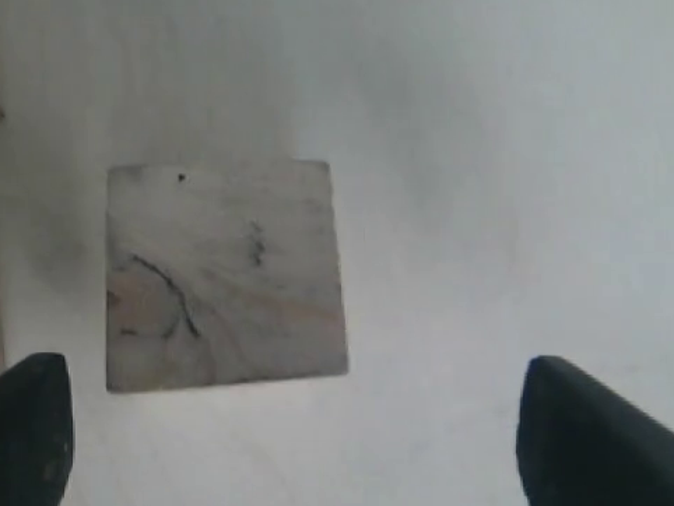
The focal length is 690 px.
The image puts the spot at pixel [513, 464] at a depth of 16 cm.
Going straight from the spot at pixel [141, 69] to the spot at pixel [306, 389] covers 9 cm.
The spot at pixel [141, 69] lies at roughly 17 cm from the camera.
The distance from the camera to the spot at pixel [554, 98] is 18 cm.
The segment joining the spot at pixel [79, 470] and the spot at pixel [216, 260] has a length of 6 cm.
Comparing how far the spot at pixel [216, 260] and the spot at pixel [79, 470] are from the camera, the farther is the spot at pixel [79, 470].
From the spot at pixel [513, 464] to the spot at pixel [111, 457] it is 9 cm.
